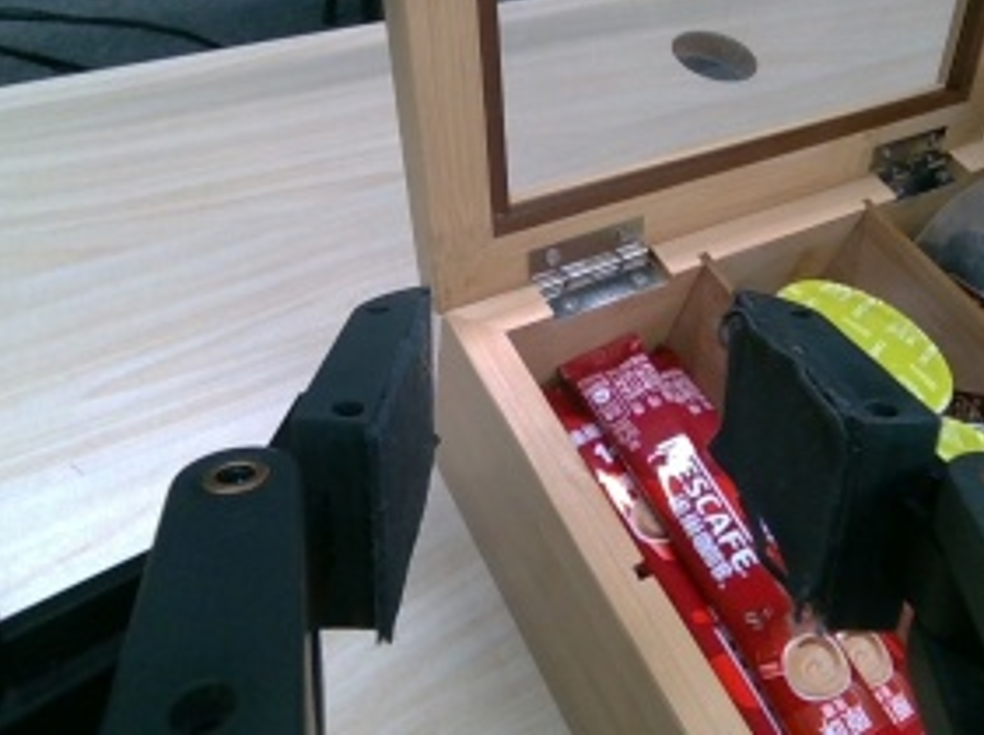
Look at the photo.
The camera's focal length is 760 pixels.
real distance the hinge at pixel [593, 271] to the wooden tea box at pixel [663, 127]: 0.048 m
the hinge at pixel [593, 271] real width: 0.021 m
